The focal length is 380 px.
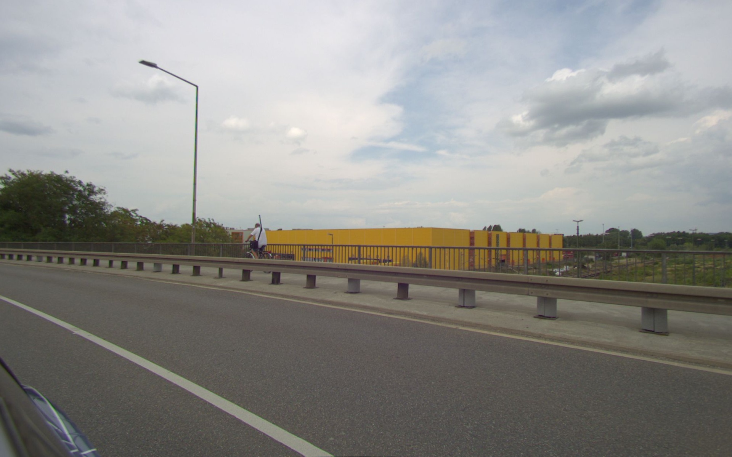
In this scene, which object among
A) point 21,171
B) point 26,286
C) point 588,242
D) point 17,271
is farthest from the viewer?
point 21,171

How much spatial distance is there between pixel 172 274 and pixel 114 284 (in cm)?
201

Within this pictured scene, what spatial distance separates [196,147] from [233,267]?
7939mm

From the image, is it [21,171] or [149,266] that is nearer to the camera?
[149,266]

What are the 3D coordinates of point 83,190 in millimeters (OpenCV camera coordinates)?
(-30316, -3851, 41649)

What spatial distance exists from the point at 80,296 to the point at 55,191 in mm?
39976

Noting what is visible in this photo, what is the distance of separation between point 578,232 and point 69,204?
56.2m

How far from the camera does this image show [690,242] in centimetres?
682

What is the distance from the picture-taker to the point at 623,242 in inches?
295

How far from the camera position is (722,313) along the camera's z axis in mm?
5527

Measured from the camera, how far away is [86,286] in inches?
367

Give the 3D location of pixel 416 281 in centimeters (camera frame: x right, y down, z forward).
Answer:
(136, 127, 920)

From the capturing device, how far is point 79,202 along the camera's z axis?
124 ft

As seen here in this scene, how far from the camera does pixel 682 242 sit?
272 inches

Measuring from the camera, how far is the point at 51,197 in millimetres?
36917

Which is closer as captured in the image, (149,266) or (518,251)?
(518,251)

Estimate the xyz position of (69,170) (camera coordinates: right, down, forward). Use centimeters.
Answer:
(-2969, -566, 3882)

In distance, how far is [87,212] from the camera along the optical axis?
39.0m

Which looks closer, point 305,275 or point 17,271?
point 305,275

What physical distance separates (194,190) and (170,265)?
4.67m

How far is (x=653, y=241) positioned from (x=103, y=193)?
4889 centimetres

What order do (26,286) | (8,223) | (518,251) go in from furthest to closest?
(8,223)
(26,286)
(518,251)

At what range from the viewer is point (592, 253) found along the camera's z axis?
307 inches
